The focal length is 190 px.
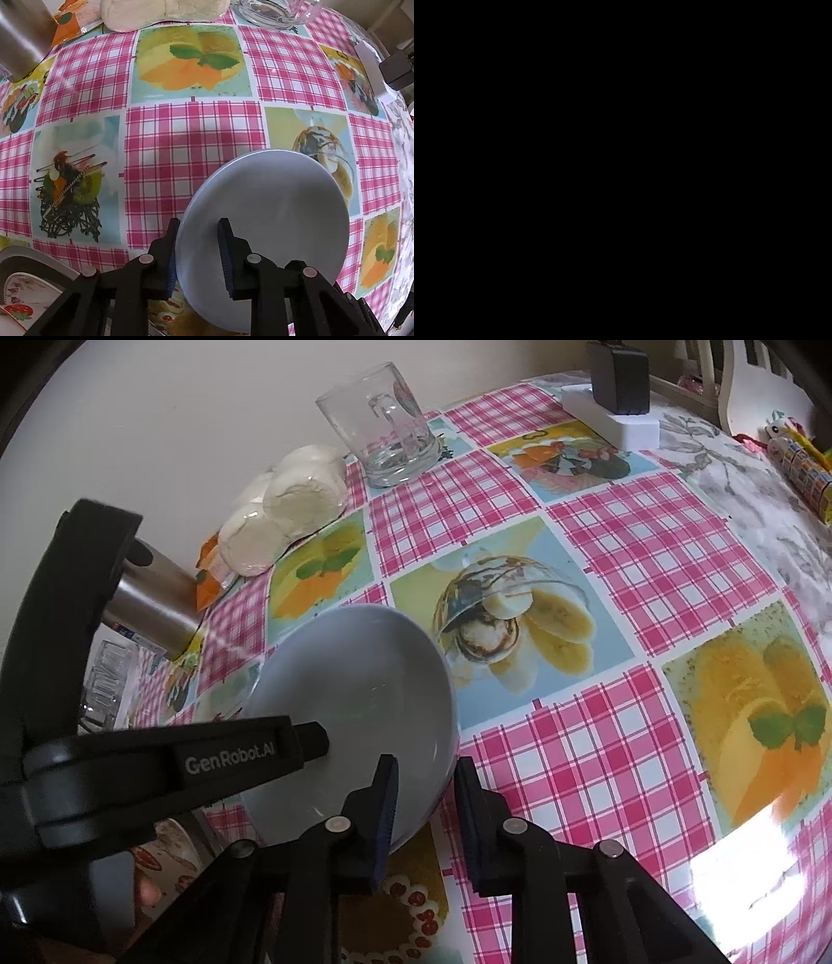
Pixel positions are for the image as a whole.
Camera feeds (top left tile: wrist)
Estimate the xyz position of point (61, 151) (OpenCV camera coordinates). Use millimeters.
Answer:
(-145, -19, 144)

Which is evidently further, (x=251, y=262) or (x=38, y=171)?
(x=38, y=171)

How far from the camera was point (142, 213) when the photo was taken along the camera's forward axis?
0.143m

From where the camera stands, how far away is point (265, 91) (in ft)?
0.554

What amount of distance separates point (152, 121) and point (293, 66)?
17.0 cm

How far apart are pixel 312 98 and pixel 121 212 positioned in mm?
222

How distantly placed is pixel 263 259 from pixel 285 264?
0.230 ft

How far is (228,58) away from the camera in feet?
0.565

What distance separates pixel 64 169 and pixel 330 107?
0.292m

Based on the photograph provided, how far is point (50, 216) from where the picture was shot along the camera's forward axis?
13.2cm

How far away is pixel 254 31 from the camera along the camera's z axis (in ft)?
0.617

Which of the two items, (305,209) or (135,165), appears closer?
(305,209)

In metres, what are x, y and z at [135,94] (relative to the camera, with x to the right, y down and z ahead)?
(-0.067, -0.071, 0.159)

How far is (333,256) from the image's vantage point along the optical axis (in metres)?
0.102

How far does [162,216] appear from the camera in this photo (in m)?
0.144

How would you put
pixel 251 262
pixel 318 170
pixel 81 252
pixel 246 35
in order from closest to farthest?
pixel 251 262
pixel 318 170
pixel 81 252
pixel 246 35

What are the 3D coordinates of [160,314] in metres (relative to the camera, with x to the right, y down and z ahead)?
(-0.041, 0.134, 0.127)

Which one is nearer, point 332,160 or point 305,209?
point 305,209

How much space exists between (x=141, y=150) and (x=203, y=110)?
0.063 meters

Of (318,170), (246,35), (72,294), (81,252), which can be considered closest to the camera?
(72,294)

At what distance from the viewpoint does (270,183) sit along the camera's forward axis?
0.119 metres

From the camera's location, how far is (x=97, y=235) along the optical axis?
0.135 m

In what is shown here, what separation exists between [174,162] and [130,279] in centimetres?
10.4
